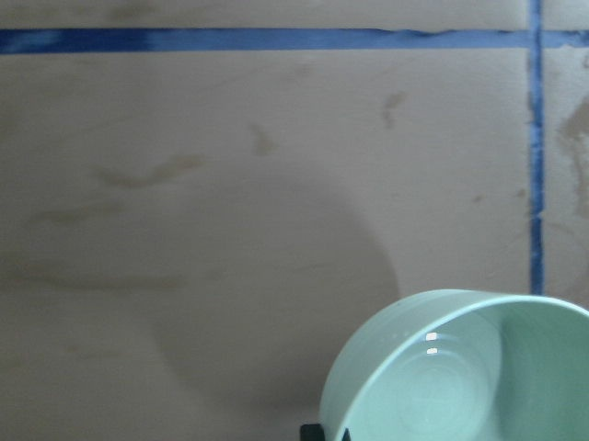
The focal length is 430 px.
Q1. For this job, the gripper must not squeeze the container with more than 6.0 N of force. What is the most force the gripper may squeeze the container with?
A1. The gripper may squeeze with at most 6.0 N.

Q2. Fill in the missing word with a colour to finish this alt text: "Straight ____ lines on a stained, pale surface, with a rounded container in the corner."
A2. Blue

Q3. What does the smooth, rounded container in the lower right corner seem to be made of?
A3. Plastic, by the look of it

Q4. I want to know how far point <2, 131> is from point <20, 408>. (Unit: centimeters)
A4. 12.0

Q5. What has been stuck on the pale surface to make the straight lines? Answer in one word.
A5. Tape

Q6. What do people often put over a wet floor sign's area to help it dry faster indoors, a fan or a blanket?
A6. A fan

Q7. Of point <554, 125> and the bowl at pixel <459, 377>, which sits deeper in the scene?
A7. point <554, 125>

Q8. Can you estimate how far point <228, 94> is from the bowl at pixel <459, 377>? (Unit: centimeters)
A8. 16.8

